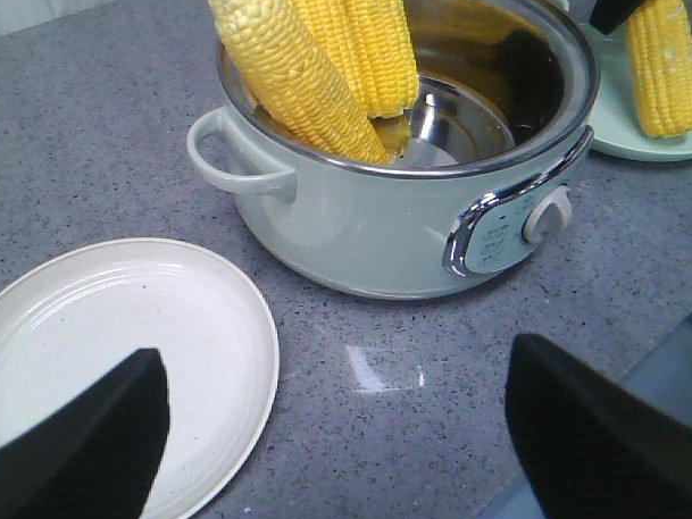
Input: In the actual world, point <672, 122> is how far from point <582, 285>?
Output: About 173 millimetres
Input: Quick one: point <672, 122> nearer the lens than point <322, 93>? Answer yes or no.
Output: No
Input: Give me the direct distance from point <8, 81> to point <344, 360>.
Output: About 444 millimetres
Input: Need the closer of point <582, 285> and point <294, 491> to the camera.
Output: Point <294, 491>
